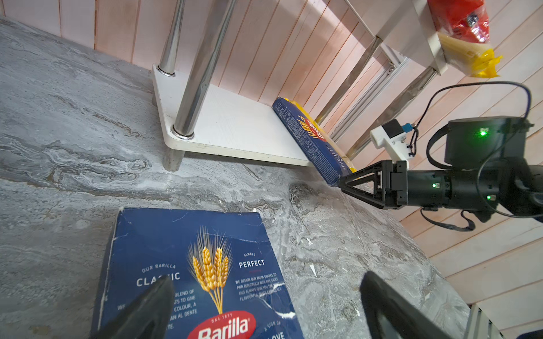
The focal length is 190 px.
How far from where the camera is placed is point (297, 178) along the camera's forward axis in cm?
48.8

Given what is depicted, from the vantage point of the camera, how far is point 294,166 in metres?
0.523

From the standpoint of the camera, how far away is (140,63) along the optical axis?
18.12 inches

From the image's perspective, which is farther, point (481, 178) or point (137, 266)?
point (481, 178)

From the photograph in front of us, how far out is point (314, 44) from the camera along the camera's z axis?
0.623m

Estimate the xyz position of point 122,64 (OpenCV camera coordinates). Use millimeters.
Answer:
(-314, -207, 400)

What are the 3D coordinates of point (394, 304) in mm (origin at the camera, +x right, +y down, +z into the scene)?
(46, 47, 72)

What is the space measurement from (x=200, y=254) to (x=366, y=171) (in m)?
0.284

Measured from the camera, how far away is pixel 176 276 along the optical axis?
140 mm

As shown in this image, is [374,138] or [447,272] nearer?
[374,138]

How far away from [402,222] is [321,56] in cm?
65.2

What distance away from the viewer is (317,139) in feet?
1.422

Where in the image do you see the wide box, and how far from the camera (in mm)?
[191,264], 151 mm

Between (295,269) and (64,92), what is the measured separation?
424 mm

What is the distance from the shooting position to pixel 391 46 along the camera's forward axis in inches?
19.63

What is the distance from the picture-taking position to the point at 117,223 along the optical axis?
14.1 cm

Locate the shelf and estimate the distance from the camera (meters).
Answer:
[235,125], 0.354 meters

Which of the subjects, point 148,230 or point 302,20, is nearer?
point 148,230

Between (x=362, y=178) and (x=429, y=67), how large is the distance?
282 millimetres
